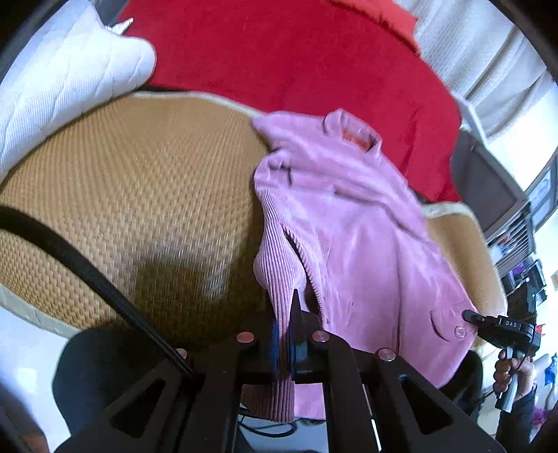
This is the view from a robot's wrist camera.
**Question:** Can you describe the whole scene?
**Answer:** A pinkish-lavender garment is spread across a tan, textured surface, with a red cloth behind it and a pale quilted item at the upper left. Black mechanical parts with bolts and a dark cable show in the foreground, and another black mechanical part touches the garment at the right.

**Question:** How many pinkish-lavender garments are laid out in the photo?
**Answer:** Just one

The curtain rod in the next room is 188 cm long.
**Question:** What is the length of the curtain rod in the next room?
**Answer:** 188 cm

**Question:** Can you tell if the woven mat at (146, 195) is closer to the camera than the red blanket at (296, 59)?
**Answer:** Yes.

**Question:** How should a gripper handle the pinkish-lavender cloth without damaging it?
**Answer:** Pinch it gently by an edge and lift slowly so that it doesn't snag or stretch.

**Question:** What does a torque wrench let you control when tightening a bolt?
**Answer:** It lets you control how much twisting force is applied to the bolt.

